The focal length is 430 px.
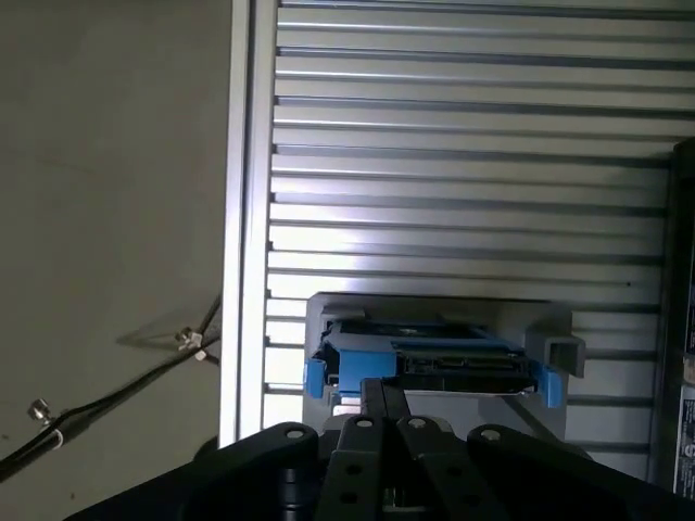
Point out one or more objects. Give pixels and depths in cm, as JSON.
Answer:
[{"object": "disk", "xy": [434, 359], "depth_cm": 20.9}, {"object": "grey holder", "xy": [554, 352], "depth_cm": 34.4}]

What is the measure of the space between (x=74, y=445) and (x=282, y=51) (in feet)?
4.314

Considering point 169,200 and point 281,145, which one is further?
point 169,200

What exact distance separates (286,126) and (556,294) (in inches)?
10.55

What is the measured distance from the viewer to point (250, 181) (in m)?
0.363

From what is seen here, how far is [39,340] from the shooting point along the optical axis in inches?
47.47

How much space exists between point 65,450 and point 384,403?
4.698ft

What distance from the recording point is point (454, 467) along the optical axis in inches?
3.66

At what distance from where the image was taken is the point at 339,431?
123 millimetres

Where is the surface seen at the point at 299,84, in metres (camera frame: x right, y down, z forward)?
(-0.040, -0.154, 0.361)

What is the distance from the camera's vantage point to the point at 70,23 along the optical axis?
119.6 centimetres

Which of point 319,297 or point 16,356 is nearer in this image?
point 319,297

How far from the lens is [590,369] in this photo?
359 mm

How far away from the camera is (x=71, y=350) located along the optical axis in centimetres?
120.4

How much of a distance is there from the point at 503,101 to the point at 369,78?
0.114m

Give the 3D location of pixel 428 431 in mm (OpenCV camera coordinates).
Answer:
(22, 44, 114)

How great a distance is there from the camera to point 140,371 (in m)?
1.200
